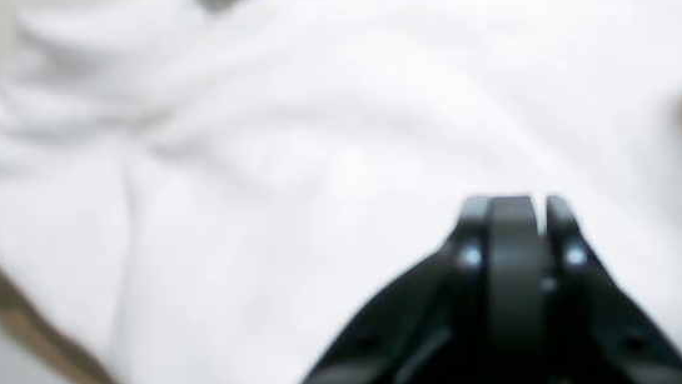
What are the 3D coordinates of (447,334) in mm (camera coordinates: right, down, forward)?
(14, 19, 90)

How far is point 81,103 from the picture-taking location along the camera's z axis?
0.243 m

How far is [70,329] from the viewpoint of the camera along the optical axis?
0.630 feet

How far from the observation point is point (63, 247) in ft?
0.693

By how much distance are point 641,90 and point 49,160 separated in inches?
6.96

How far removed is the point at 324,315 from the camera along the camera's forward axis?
0.545 feet

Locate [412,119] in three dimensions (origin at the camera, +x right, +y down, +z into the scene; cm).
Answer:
(2.1, -2.1, 19.9)

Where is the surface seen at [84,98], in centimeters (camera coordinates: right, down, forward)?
(-7.7, -2.8, 24.3)

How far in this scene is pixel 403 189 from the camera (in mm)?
183

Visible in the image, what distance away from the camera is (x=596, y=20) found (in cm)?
20.0

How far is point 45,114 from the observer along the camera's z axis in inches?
9.50

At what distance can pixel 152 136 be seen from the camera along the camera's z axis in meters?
0.227

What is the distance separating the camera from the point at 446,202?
0.581 ft
